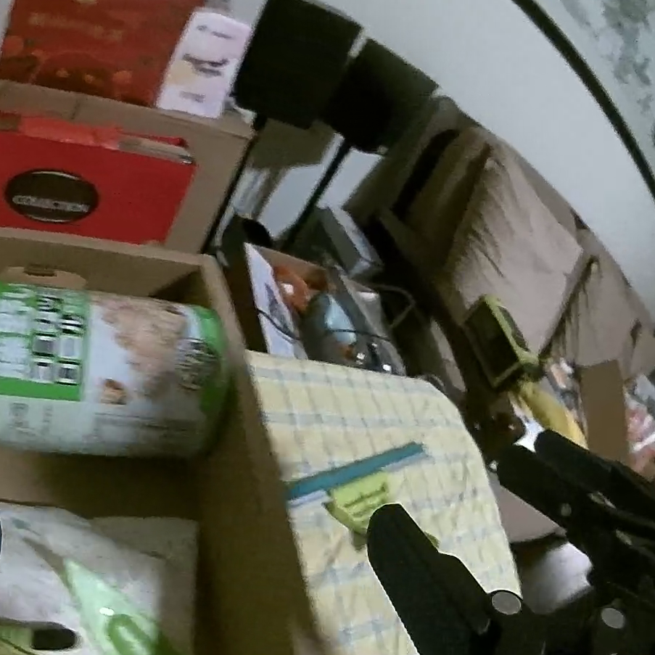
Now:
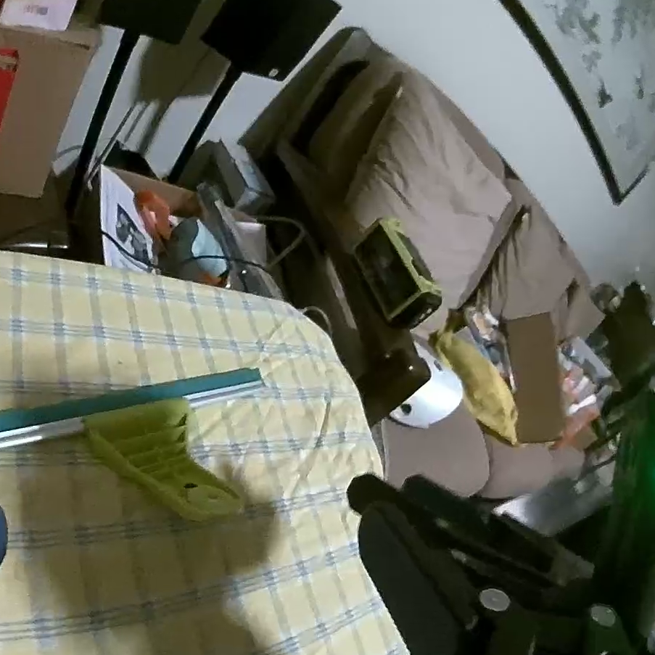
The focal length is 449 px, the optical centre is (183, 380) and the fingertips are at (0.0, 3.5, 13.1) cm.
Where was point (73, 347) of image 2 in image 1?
[305, 433]
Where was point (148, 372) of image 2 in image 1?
[354, 450]
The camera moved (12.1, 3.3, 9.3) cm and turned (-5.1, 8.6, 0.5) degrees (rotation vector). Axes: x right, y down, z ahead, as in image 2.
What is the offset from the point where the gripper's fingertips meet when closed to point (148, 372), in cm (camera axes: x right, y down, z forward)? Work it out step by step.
Match in image 1: (354, 450)
Lens distortion: too large to triangulate
Depth by eye ≈ 31.2 cm
Right of the camera = (x − centre x) × depth ÷ focal length = (148 − 183) × 31.2 ÷ 449 = -2.4 cm
Down from the camera = (y − centre y) × depth ÷ focal length = (372 − 380) × 31.2 ÷ 449 = -0.6 cm
Offset = (right, down, depth) − fingertips = (-2.4, -0.6, 31.2) − (0.0, 3.5, 13.1) = (-2.4, -4.1, 18.1) cm
Between the fingers? no
